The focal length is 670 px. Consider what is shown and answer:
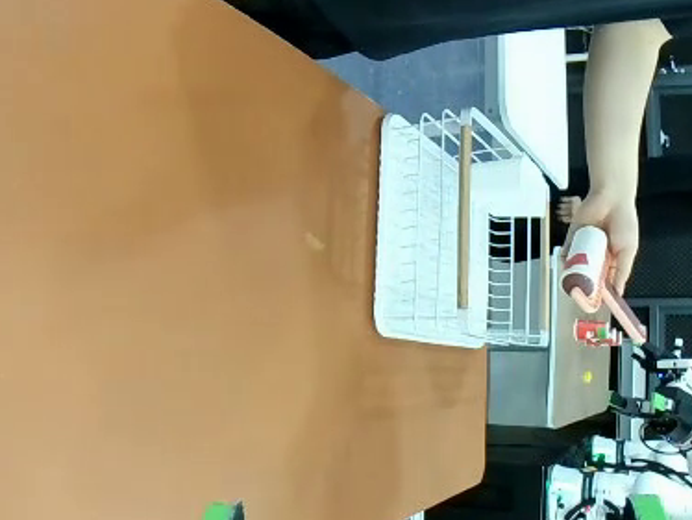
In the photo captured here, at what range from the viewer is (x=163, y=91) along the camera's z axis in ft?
1.78

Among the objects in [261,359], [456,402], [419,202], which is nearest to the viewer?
[261,359]

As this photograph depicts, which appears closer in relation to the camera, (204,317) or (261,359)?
(204,317)

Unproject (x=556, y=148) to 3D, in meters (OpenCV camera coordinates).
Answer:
(0.557, -0.307, 1.729)

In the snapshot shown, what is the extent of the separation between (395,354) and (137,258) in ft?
1.56

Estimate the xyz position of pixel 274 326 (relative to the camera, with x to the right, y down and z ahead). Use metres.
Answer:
(-0.073, 0.067, 0.678)

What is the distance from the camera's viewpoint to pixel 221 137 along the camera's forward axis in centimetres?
61.0

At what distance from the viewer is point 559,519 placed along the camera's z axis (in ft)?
6.59

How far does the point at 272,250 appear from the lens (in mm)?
678

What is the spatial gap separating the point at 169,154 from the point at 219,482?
0.970 feet

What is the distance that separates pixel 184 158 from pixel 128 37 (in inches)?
4.59

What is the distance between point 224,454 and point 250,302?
14.7 cm

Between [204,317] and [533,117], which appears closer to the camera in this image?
[204,317]

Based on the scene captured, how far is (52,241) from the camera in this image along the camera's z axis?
0.45 meters

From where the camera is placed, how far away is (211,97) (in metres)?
0.60

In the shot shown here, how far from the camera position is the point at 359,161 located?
838 mm

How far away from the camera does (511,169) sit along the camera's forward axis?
3.661ft

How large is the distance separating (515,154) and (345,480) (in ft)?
2.02

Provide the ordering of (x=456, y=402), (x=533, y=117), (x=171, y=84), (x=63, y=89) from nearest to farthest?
(x=63, y=89)
(x=171, y=84)
(x=456, y=402)
(x=533, y=117)

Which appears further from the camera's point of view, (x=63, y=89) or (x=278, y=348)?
(x=278, y=348)

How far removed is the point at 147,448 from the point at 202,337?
4.45 inches

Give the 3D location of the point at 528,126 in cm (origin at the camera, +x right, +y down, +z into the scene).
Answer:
(41.6, -31.5, 150.1)

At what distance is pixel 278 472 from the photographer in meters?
0.67
